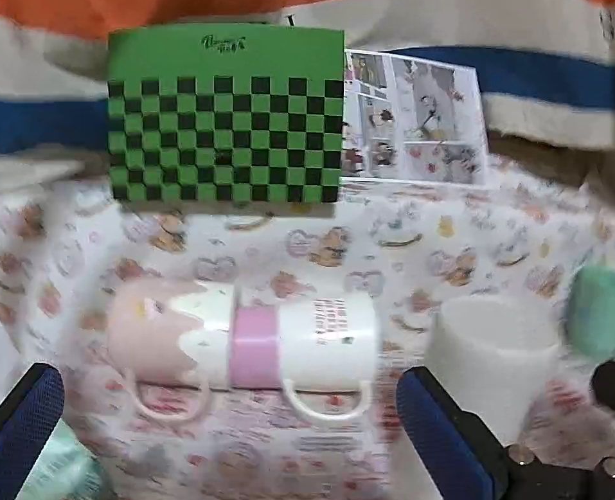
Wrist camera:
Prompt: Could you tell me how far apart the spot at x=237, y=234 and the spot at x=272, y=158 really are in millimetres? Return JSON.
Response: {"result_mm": 67}

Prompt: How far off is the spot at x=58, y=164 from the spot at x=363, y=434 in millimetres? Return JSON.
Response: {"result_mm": 357}

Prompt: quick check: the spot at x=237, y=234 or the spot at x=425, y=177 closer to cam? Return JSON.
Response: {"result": "spot at x=237, y=234"}

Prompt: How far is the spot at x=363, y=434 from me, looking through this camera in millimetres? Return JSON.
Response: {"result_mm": 255}

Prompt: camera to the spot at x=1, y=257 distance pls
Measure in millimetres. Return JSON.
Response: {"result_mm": 282}

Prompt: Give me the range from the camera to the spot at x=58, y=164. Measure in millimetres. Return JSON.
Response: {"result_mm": 320}

